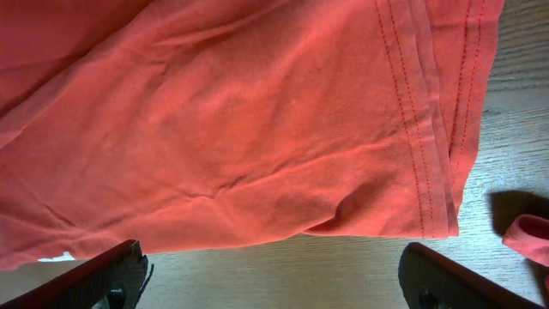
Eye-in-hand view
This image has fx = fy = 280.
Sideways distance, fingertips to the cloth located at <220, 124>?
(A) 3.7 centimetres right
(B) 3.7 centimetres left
(B) 3.7 centimetres left
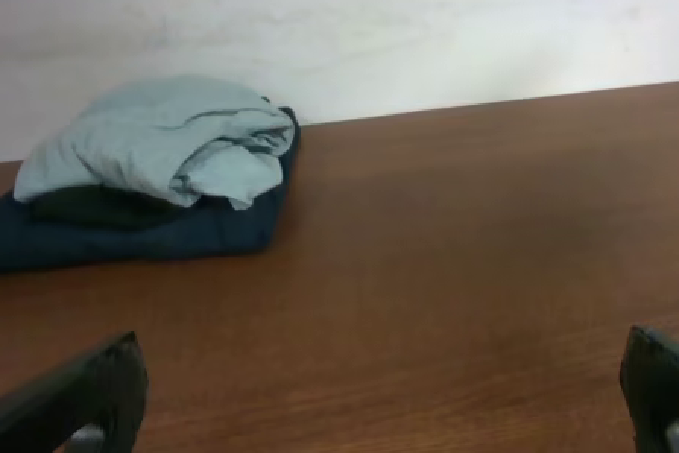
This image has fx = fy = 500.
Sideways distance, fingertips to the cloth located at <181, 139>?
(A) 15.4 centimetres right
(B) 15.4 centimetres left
(B) 15.4 centimetres left
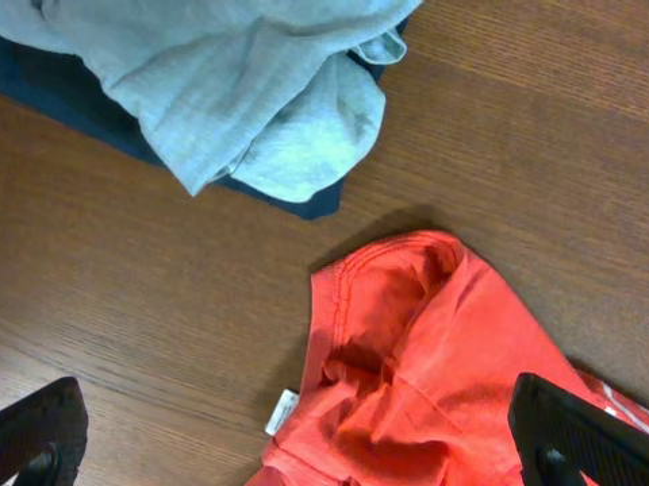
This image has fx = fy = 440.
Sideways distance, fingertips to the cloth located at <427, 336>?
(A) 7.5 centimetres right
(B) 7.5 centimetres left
(A) 7.5 centimetres right
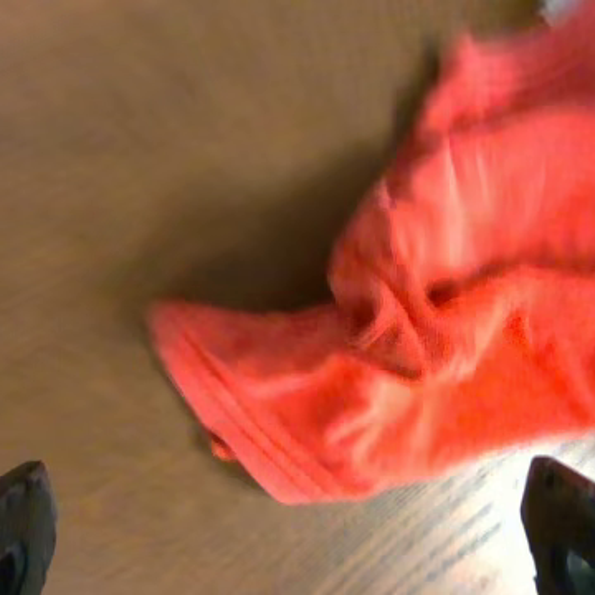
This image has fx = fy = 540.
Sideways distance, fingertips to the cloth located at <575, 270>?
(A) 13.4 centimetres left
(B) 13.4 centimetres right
(B) 13.4 centimetres right
